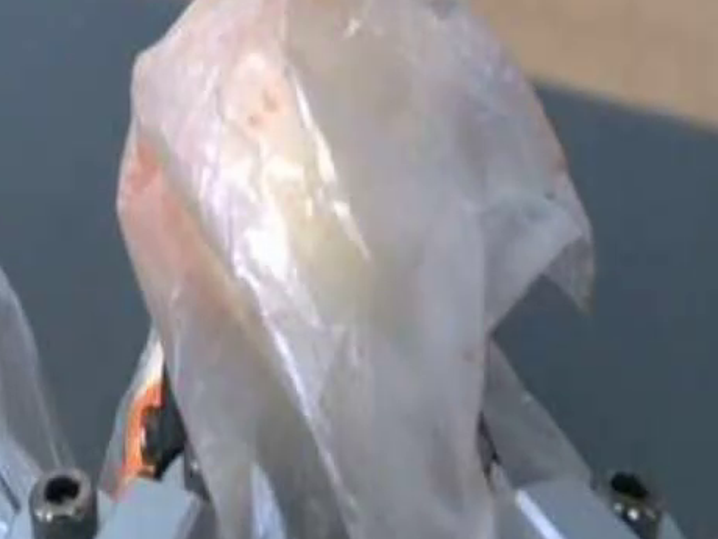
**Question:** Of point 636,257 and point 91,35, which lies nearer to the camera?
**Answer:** Point 636,257

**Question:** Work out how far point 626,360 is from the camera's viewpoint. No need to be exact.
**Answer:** 182 mm

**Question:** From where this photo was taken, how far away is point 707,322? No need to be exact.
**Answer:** 188 mm

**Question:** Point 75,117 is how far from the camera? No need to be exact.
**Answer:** 209 mm

